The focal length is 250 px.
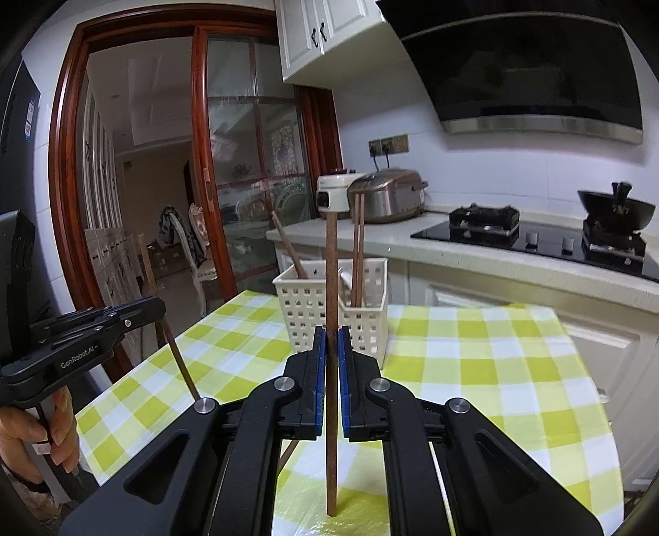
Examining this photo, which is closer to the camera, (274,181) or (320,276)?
(320,276)

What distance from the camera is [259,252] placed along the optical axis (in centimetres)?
140.4

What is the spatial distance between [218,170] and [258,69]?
0.701m

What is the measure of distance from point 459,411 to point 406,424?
1.9cm

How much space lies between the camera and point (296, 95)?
4.340ft

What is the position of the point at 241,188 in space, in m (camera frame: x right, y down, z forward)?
(-0.481, -0.453, 1.253)

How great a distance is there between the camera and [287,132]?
4.487 feet

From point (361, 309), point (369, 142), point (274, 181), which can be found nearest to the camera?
point (361, 309)

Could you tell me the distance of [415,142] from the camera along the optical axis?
1.087 m

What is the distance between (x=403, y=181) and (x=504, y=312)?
67.2cm

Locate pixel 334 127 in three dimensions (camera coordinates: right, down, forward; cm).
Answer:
(1.7, -90.7, 140.5)

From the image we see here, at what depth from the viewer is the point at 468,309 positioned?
1.532ft

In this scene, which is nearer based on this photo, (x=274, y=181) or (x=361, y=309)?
(x=361, y=309)

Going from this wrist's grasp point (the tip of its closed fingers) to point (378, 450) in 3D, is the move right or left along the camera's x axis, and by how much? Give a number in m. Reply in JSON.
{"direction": "right", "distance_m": 0.050}

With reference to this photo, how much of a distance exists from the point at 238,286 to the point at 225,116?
3.099ft

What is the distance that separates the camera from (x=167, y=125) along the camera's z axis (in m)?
3.256

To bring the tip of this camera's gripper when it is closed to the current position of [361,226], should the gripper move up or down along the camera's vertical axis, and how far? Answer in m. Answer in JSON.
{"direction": "up", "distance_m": 0.103}

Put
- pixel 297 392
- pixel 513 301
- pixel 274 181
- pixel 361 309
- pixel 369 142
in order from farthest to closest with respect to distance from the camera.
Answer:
1. pixel 274 181
2. pixel 369 142
3. pixel 513 301
4. pixel 361 309
5. pixel 297 392

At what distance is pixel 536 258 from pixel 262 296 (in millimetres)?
691

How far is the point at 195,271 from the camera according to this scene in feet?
7.078

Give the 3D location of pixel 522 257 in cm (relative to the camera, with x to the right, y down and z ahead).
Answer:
(41.1, -3.3, 43.7)

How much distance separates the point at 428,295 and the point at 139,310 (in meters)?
0.652

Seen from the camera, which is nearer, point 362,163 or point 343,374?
point 343,374

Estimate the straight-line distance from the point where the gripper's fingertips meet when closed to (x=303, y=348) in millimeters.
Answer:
265

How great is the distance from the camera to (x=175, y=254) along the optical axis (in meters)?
4.943

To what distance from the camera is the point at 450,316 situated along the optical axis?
460 millimetres

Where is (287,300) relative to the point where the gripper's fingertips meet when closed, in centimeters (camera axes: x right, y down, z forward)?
(-6.3, 0.2, 22.3)
